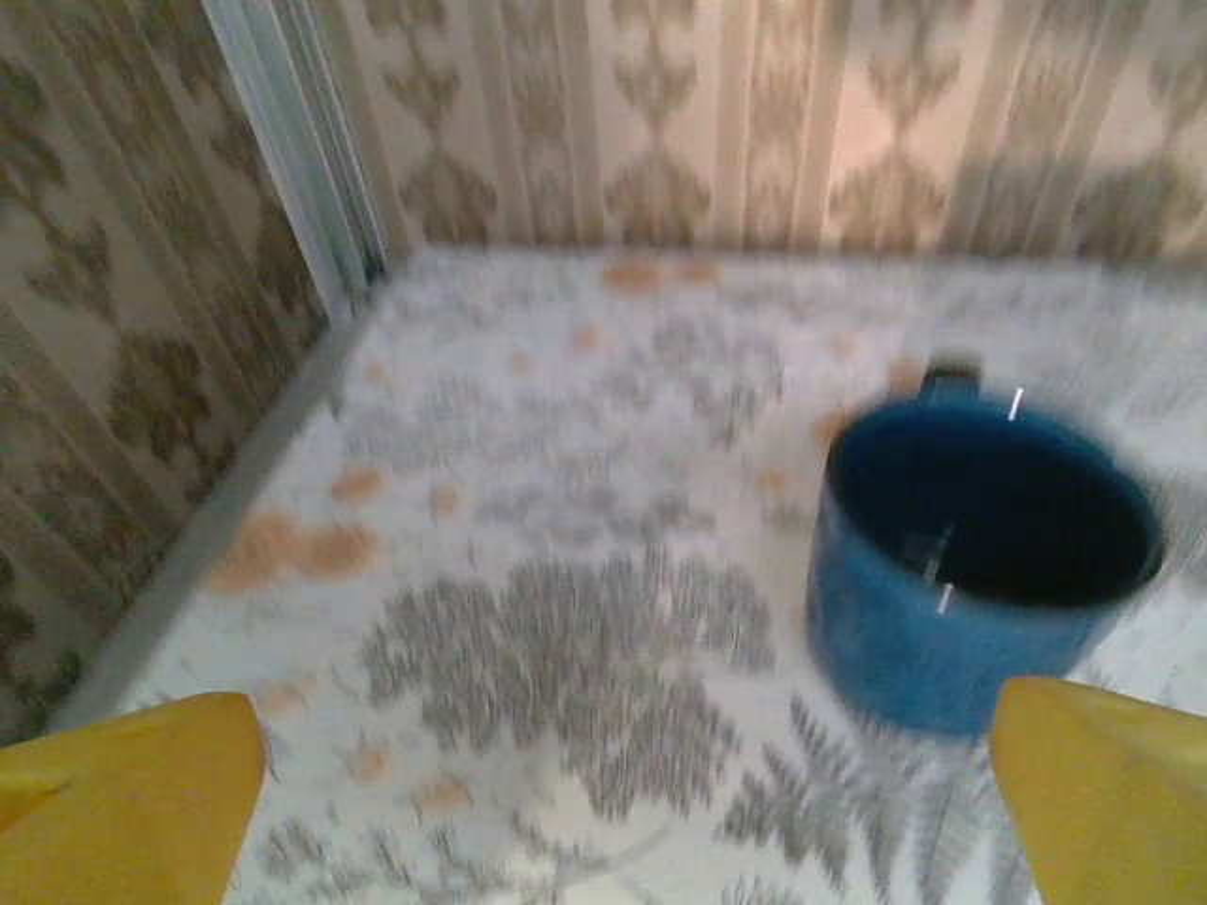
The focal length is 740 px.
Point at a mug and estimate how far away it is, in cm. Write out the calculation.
Position in the image: (981, 566)
Edges: (831, 682), (1074, 427)
Apparent size = √((1074 - 831)² + (682 - 427)²) = 352 px
Physical size ≈ 11.1 cm
Depth = focal length × physical size / apparent size = 740 × 11.1 / 352 = 23.3 cm
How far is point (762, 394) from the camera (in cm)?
36.9
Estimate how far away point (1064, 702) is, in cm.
8.1
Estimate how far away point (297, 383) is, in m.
0.47
